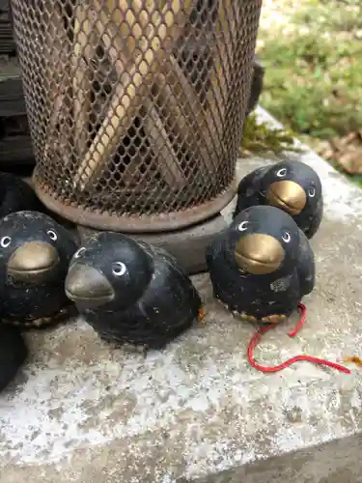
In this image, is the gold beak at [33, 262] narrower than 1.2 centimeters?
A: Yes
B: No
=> B: No
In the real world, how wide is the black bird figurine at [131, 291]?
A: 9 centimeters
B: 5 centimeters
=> B: 5 centimeters
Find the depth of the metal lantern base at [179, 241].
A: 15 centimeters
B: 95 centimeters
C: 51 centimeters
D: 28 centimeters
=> C: 51 centimeters
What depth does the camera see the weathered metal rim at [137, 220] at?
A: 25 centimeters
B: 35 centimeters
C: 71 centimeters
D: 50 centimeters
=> D: 50 centimeters
